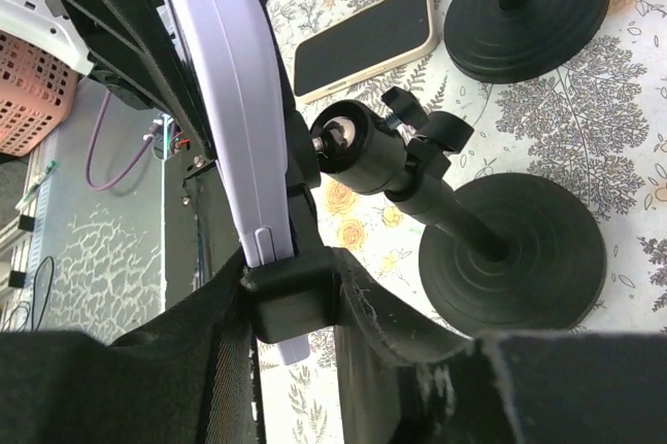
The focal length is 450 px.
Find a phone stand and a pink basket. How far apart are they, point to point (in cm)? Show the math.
Phone stand: pixel (529, 5), depth ≈ 31.8 cm
Pink basket: pixel (9, 104), depth ≈ 79.7 cm
Gap in the image plane ≈ 68.8 cm
Depth gap = 79.7 − 31.8 = 47.9 cm
Distance = √(gap in the image plane² + depth gap²) = √(68.8² + 47.9²) = 83.8 cm
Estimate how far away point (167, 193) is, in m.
0.56
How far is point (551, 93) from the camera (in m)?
0.31
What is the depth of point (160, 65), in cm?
13.9
